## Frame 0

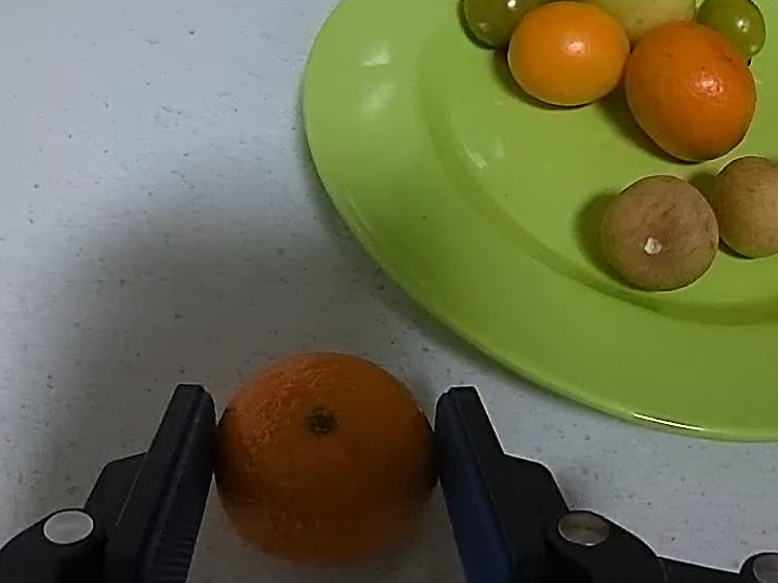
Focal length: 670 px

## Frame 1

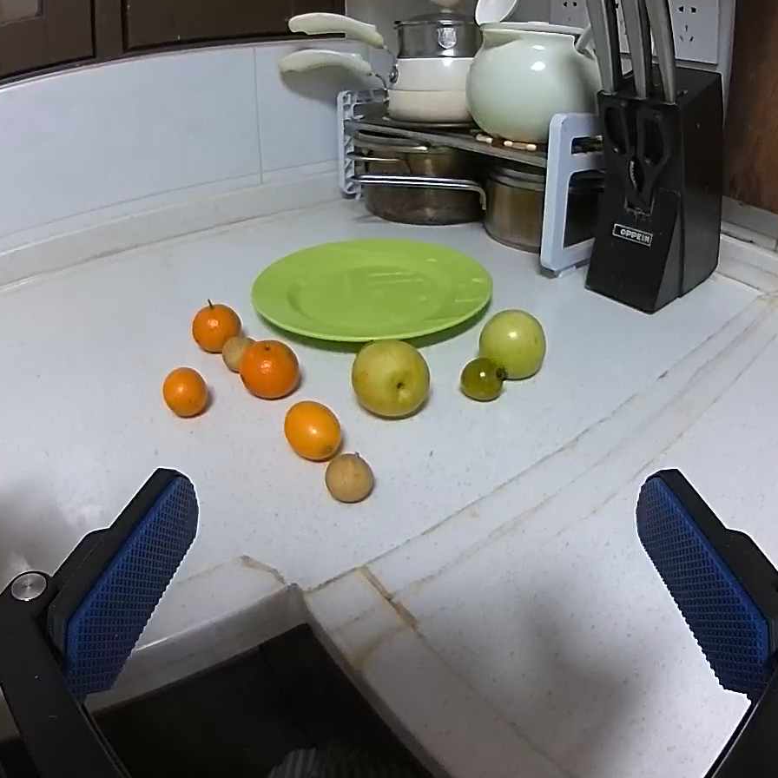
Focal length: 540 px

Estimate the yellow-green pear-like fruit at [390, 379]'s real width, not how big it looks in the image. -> 49 mm
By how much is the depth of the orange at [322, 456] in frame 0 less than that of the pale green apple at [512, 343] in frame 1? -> 268 mm
